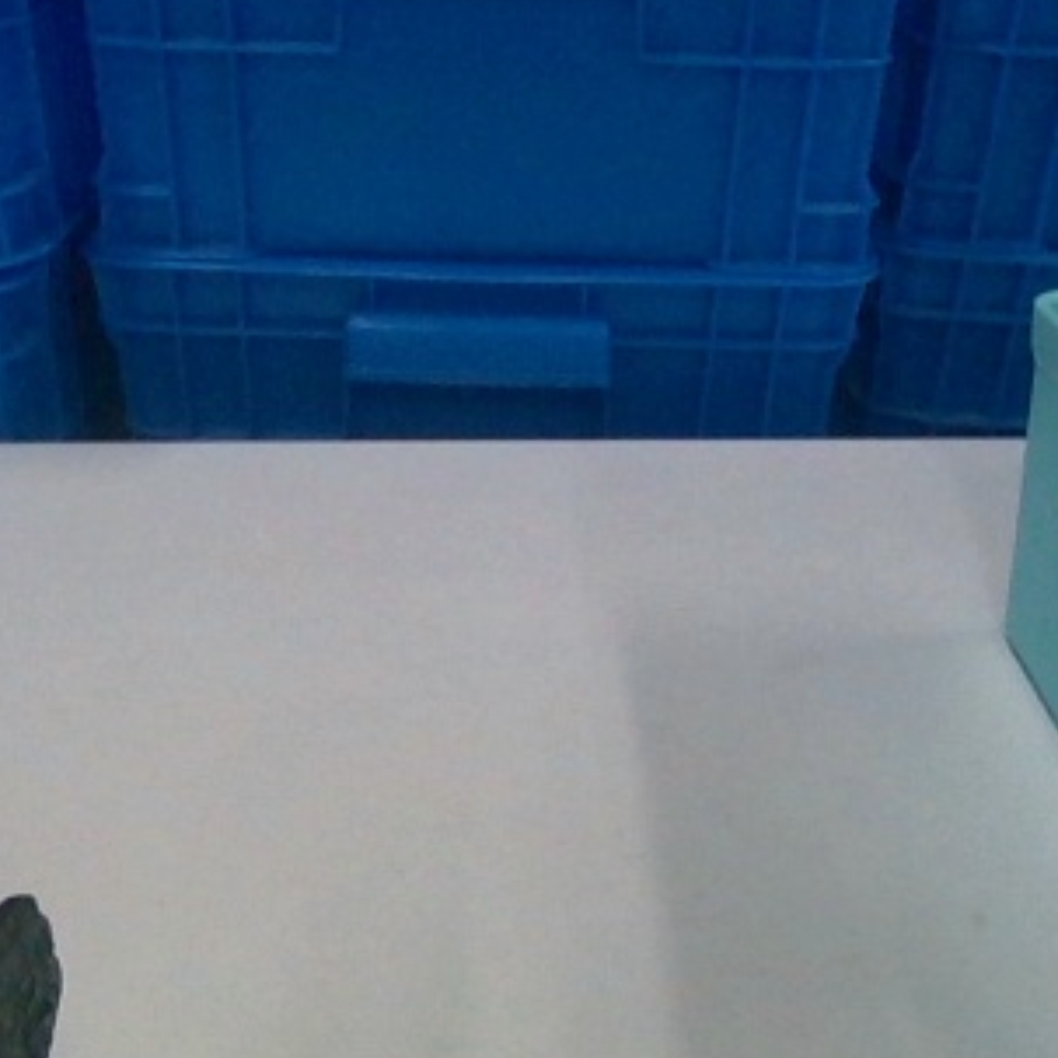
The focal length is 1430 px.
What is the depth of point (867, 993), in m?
0.297
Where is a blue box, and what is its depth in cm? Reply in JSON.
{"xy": [525, 22], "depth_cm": 49.7}
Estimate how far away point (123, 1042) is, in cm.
28.1
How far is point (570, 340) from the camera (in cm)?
54.2
